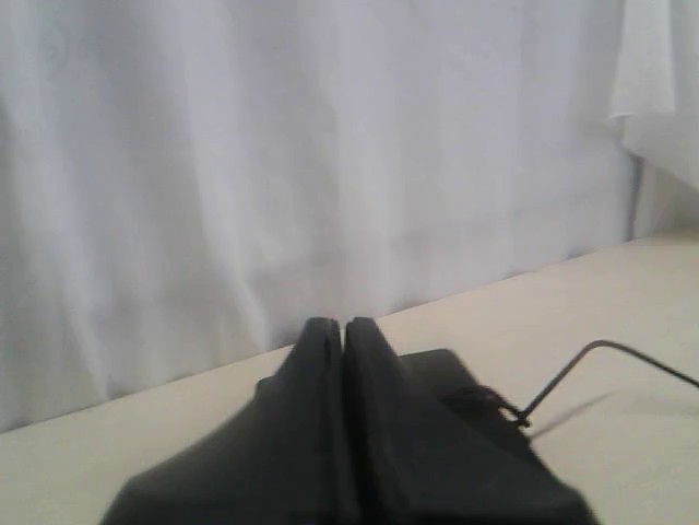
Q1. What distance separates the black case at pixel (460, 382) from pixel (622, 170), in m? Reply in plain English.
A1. A straight line from the black case at pixel (460, 382) to pixel (622, 170) would be 0.663 meters long.

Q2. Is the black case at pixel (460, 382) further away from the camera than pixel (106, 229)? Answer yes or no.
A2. No

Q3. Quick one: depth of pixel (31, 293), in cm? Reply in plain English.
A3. In this image, the depth of pixel (31, 293) is roughly 58.8 centimeters.

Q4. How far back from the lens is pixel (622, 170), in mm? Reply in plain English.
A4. From the lens, pixel (622, 170) is about 981 millimeters away.

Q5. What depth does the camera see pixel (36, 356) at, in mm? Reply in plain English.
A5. Pixel (36, 356) lies at roughly 604 millimeters from the camera.

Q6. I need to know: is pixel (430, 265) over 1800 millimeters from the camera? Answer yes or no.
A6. No

